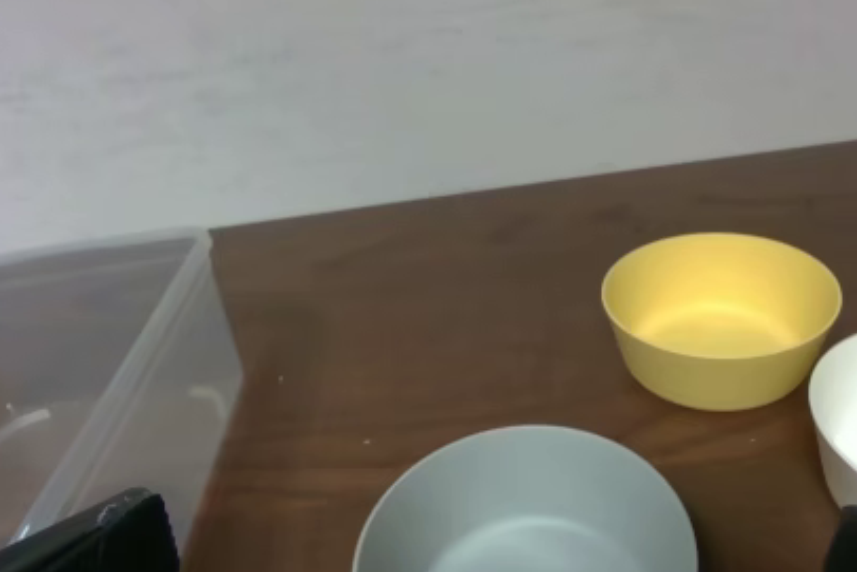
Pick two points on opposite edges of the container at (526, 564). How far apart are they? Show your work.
Real size ~ 12.0 cm
Edge pixels: (355, 557), (695, 557)
Apparent size = 695 - 355 = 340 px
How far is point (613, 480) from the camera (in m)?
0.274
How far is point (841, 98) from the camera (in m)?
0.546
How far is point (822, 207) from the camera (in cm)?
48.7
